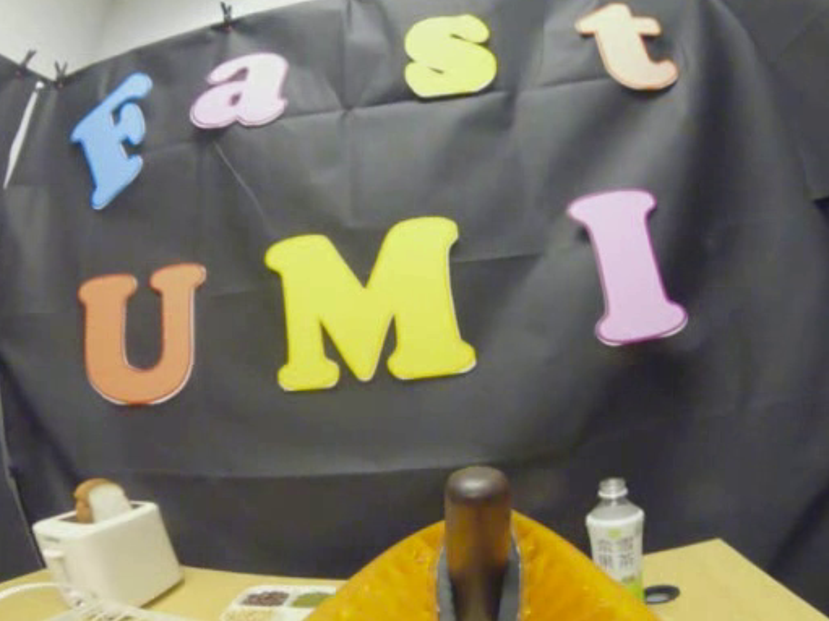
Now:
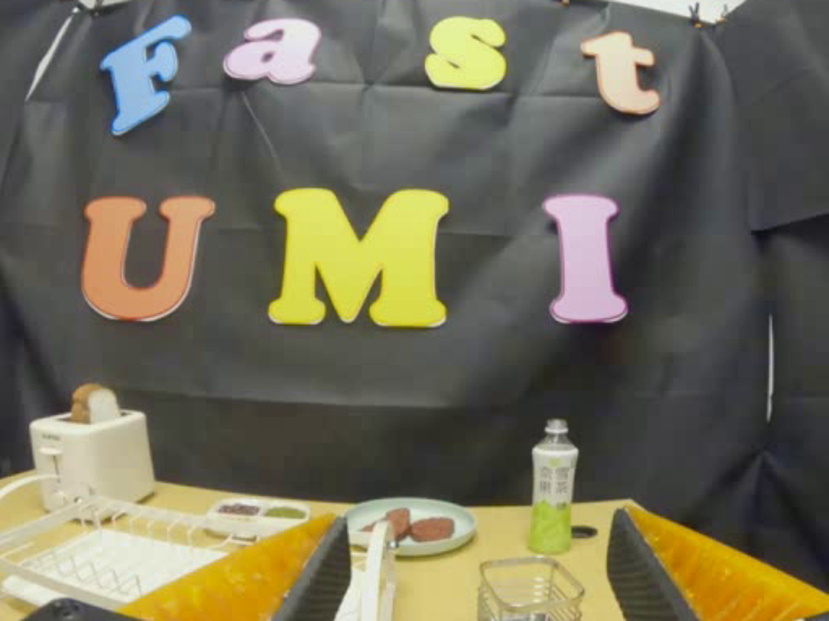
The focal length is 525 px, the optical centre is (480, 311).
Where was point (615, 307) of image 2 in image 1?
[671, 317]
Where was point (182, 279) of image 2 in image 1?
[184, 354]
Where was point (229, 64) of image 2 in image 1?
[196, 114]
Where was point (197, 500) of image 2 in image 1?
[222, 591]
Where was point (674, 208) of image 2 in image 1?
[718, 189]
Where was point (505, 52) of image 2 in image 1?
[491, 47]
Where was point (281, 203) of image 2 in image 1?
[273, 257]
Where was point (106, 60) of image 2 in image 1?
[75, 132]
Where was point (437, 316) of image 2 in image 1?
[465, 360]
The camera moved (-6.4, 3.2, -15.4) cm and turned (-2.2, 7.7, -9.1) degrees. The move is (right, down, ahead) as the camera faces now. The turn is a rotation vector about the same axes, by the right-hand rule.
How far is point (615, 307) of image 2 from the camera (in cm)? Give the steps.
Match in image 1: (671, 317)
Lens distortion: too large to triangulate
Depth ≈ 105.2 cm
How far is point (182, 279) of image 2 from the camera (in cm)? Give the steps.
Match in image 1: (184, 354)
Lens distortion: too large to triangulate
Depth ≈ 94.3 cm
